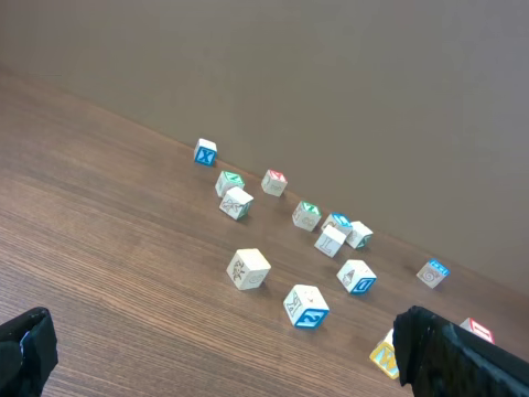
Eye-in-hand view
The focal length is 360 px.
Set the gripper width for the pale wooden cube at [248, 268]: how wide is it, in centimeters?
The pale wooden cube at [248, 268]: about 3.9 cm.
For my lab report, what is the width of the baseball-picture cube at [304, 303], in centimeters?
3.9 cm or so.
